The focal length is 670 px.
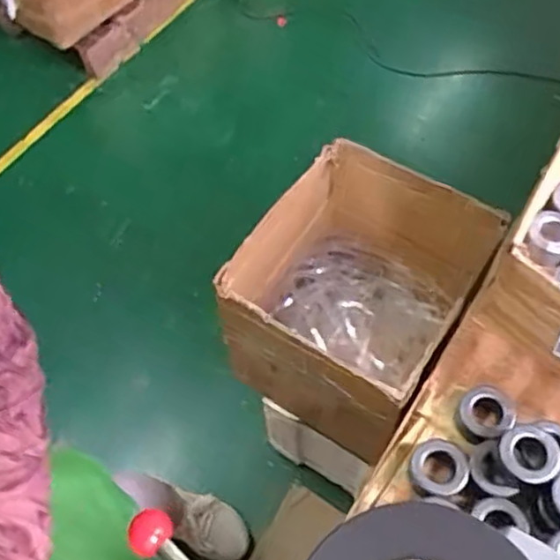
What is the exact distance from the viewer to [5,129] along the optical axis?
6.235 feet

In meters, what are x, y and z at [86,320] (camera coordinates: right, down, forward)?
(-0.464, 0.097, 1.589)

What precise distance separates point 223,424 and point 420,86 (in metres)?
1.147

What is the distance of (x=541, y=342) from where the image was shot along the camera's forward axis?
0.755 m

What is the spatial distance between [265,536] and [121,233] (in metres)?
0.808

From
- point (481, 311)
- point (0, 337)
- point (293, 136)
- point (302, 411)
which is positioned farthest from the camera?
point (293, 136)

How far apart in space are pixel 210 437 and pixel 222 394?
3.99 inches

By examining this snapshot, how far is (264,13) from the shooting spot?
2.163 m

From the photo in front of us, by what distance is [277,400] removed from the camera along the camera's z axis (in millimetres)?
1111

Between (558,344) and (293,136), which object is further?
(293,136)

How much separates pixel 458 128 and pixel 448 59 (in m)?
0.360

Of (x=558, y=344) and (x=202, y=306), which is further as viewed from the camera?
(x=202, y=306)

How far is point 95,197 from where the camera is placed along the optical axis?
170.9 cm

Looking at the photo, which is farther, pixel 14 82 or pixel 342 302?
pixel 14 82

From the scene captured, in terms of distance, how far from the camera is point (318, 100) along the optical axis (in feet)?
6.504

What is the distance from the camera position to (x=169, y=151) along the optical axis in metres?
1.857

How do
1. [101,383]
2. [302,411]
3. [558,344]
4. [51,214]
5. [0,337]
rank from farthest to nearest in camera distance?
[51,214], [101,383], [302,411], [558,344], [0,337]

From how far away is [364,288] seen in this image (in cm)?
111.5

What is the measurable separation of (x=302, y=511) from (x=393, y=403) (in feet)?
1.979

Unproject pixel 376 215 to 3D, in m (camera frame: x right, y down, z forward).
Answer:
(0.154, -0.103, 1.073)

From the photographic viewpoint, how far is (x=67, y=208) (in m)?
1.691

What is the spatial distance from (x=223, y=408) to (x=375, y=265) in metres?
0.550

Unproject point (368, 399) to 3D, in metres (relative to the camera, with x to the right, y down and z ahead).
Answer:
(0.113, 0.153, 0.848)
